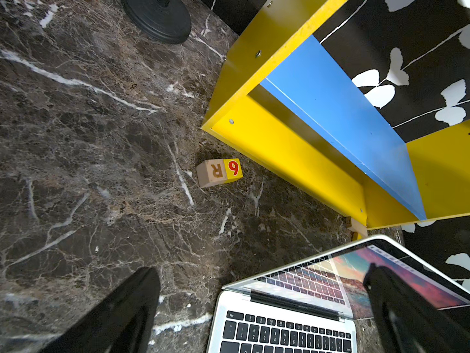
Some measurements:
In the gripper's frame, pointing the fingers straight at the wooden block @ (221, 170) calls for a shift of 0.057 m to the left and 0.072 m down.
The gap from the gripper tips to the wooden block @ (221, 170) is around 0.220 m.
